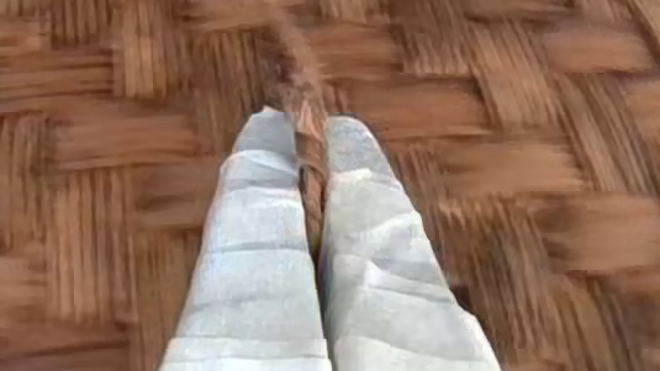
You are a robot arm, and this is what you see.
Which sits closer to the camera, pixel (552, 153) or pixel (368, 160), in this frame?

pixel (368, 160)

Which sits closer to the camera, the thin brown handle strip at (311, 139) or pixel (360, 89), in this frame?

the thin brown handle strip at (311, 139)

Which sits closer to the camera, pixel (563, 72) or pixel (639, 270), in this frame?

pixel (639, 270)

